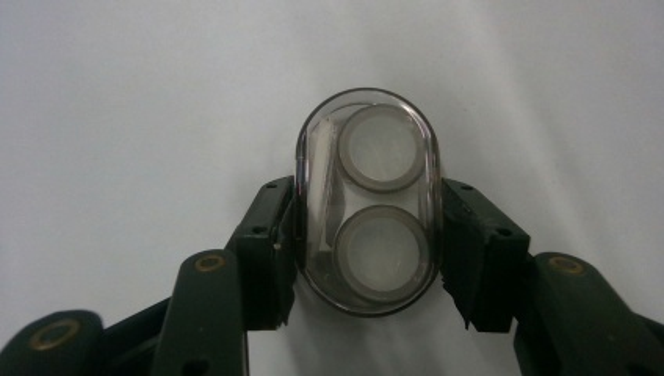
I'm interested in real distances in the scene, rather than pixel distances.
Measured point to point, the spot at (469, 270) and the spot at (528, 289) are 0.012 meters apart.
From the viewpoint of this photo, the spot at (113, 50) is 0.120 meters away.
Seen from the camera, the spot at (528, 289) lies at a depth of 0.068 meters.
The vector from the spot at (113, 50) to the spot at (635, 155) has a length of 0.188 meters.
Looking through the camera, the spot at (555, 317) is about 0.056 meters away.
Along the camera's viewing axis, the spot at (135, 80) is 0.119 meters out.
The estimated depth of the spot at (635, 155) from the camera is 0.118 meters.
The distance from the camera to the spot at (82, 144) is 0.115 meters.
